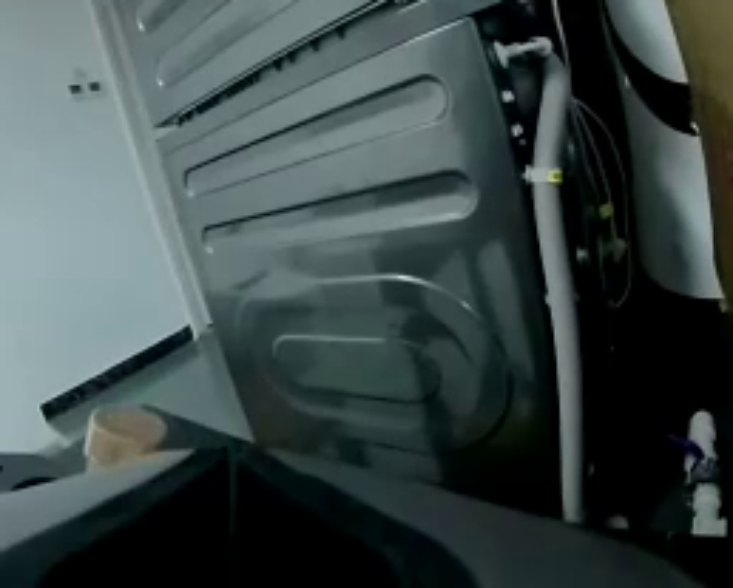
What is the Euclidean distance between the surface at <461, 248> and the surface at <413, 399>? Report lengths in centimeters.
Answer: Estimated: 20 centimeters.
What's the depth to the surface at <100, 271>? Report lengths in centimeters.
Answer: I'd say 176 centimeters.
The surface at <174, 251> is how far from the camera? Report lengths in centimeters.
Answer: It's about 211 centimeters away.
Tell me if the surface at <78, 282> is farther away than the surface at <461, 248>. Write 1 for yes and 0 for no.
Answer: 1
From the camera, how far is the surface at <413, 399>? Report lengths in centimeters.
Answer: Estimated at 54 centimeters.
